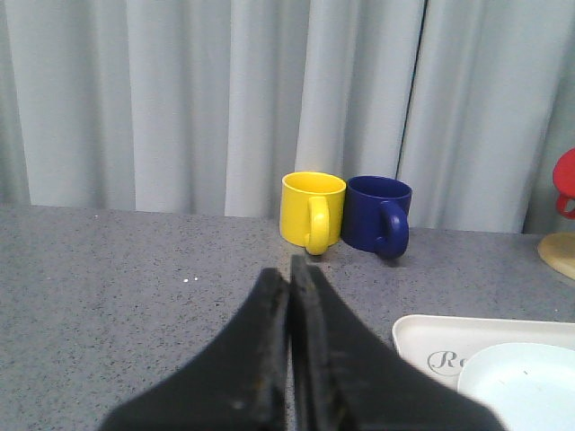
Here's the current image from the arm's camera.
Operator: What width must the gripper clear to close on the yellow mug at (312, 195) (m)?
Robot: 0.084
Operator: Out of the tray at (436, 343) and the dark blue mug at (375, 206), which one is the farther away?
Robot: dark blue mug
